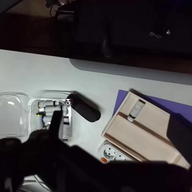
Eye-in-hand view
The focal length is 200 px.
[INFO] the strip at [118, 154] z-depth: 666mm
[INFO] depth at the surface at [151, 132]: 669mm
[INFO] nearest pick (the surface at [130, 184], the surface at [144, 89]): the surface at [130, 184]
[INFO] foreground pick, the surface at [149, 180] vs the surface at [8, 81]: the surface at [149, 180]
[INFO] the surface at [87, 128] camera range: 698mm
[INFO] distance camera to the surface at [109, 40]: 625mm
